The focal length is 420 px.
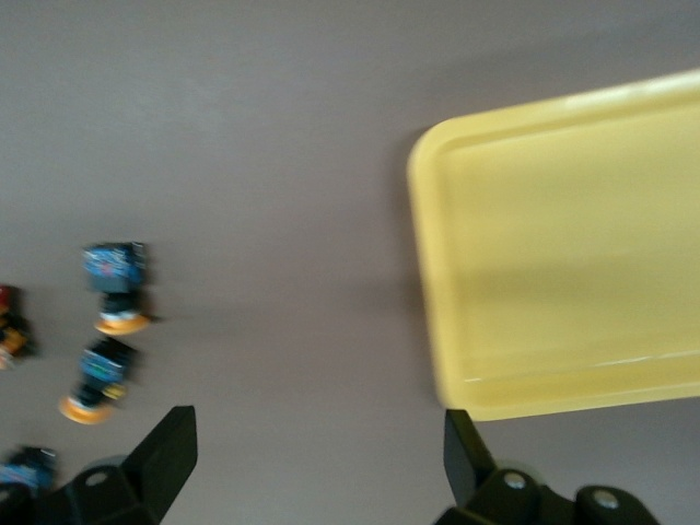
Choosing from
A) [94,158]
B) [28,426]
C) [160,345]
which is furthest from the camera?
[28,426]

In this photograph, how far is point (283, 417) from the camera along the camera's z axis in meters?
0.421

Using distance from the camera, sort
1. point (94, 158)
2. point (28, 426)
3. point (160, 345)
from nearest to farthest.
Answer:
1. point (94, 158)
2. point (160, 345)
3. point (28, 426)

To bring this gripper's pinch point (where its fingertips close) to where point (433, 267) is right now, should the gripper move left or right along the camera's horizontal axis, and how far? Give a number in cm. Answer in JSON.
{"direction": "right", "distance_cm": 7.6}

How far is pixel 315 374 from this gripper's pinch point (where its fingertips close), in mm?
247

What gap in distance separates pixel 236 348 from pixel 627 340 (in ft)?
1.175

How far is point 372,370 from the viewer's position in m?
0.400

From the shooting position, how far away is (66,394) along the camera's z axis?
43.2cm

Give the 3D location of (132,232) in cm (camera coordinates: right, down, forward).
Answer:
(-19.6, -2.8, 37.5)

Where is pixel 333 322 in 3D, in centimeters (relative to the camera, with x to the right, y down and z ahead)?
(-1.8, 5.3, 38.8)

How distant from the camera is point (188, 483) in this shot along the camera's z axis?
454mm

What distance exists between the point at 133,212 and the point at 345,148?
0.194 metres

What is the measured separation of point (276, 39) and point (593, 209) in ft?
0.940

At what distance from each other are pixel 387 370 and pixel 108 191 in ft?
0.972

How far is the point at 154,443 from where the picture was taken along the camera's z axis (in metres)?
0.123

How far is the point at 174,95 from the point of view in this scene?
1.111 feet

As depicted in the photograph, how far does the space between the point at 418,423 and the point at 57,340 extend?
14.36 inches

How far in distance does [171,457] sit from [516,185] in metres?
0.311

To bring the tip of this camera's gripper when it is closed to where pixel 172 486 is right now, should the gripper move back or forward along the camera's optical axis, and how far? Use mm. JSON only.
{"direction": "back", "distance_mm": 34}

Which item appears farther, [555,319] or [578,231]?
[555,319]

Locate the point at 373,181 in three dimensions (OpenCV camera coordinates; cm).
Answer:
(1.7, -6.8, 34.9)

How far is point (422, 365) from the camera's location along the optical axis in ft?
1.296

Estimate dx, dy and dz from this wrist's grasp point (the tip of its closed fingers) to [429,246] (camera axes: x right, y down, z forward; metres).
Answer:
(0.072, -0.074, 0.174)

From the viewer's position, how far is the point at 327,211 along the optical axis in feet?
1.177

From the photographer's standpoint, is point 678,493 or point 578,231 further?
point 678,493

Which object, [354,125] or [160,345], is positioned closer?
[354,125]

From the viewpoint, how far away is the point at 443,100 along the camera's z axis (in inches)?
12.88
